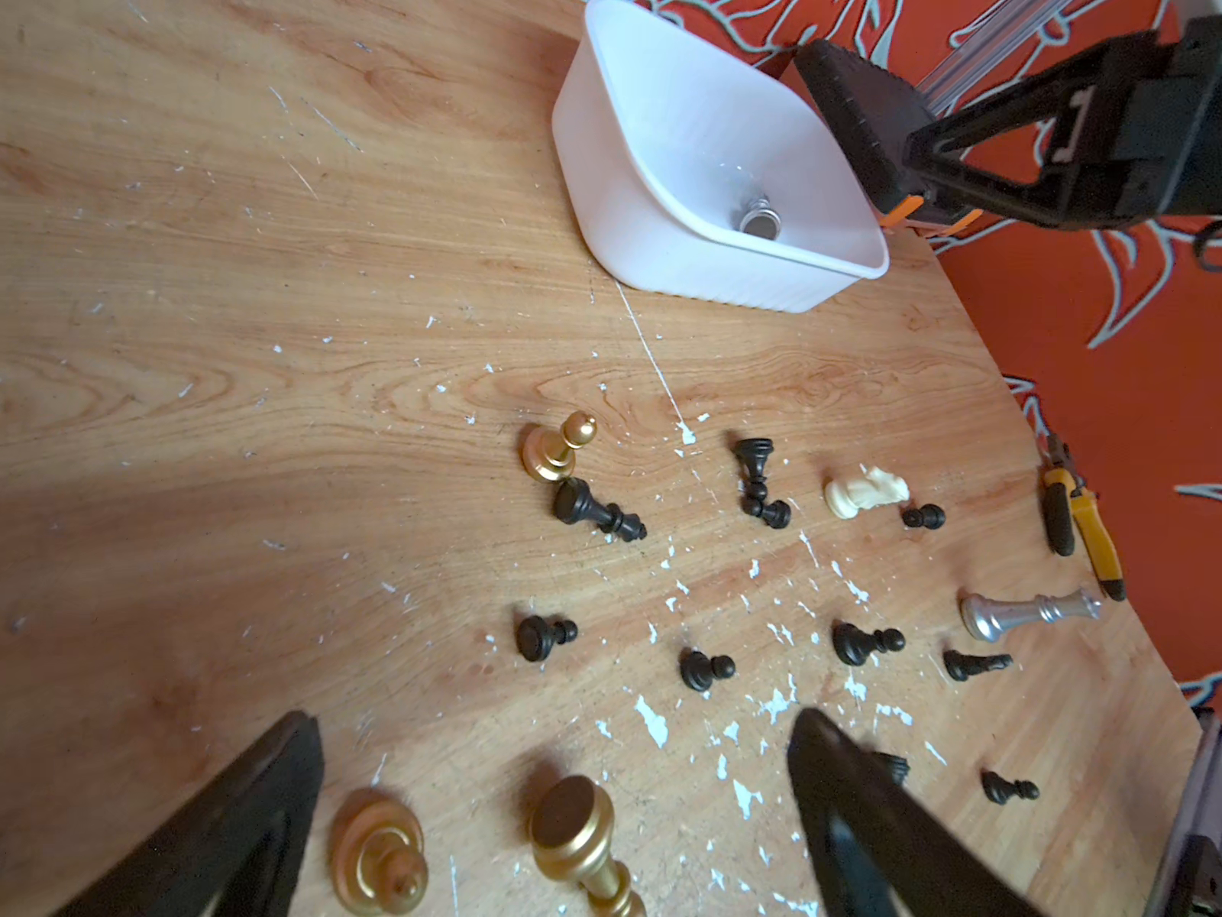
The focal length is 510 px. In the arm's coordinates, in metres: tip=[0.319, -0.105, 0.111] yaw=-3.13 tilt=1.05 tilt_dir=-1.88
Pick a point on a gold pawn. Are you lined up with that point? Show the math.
Gold pawn: at (376, 853)
Spot straight below the gripper: (413, 738)
Offset right in the picture ≈ -0.011 m
Offset up in the picture ≈ -0.026 m
Picture right, in the arm's axes = (cos(yaw), sin(yaw)) = (cos(-3.13), sin(-3.13)) = (-1.000, -0.012)
Picture up, in the arm's axes = (-sin(yaw), cos(yaw)) = (0.012, -1.000)
Move = offset right × picture right + offset up × picture up = -0.011 × (-1.000, -0.012) + (-0.026) × (0.012, -1.000) = (0.011, 0.026) m
Target = tip + move = (0.319, -0.105) + (0.011, 0.026) = (0.330, -0.079) m
Distance to move = √(0.011² + 0.026²) = 0.028 m
Lined up (within 0.02 m)? 0.028 ≥ 0.02, so no
